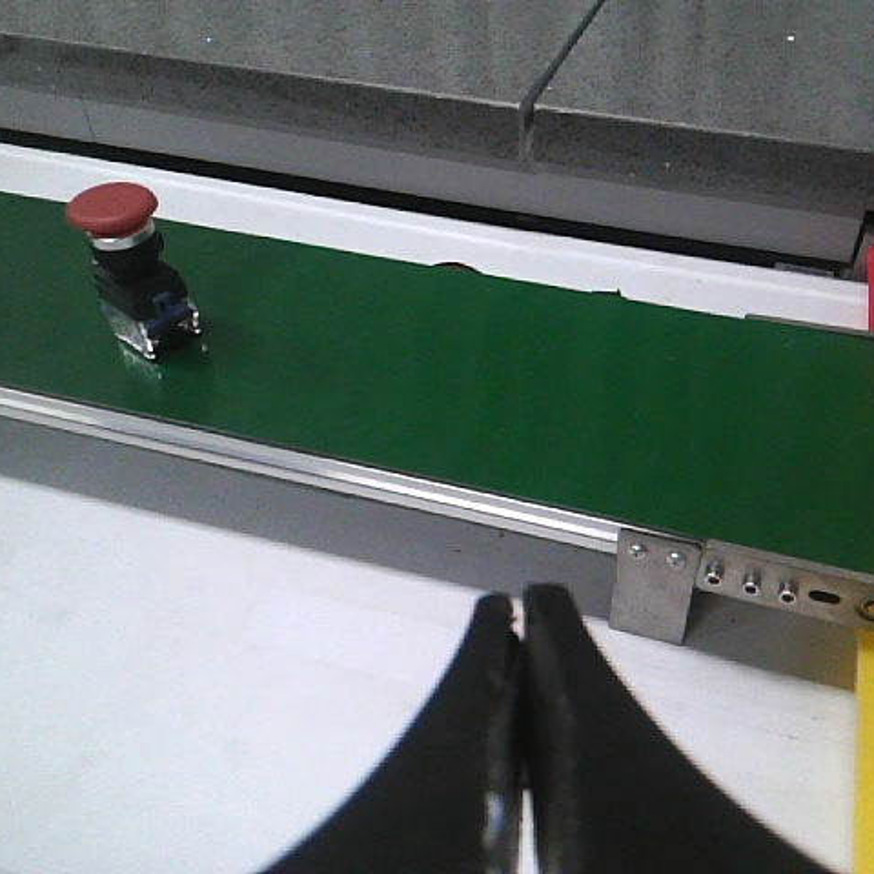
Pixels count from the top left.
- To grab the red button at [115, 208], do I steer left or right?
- To reach the red button at [115, 208], the hand has to go left.
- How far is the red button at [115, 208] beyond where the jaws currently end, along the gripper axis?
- Along the tool axis, the red button at [115, 208] sits beyond the tool tip by 30.3 centimeters.
